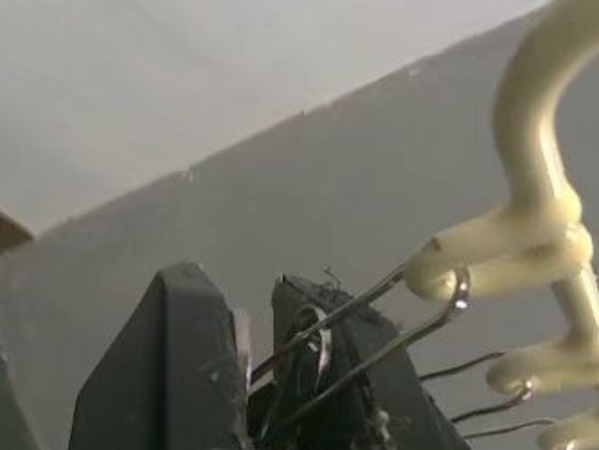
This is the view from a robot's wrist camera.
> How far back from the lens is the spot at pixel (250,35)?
0.77 m
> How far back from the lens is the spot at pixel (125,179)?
0.96 m
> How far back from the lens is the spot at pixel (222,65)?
0.80 m
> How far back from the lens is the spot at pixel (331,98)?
0.85 m
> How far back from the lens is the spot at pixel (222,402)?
0.07 m
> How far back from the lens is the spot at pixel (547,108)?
0.09 m
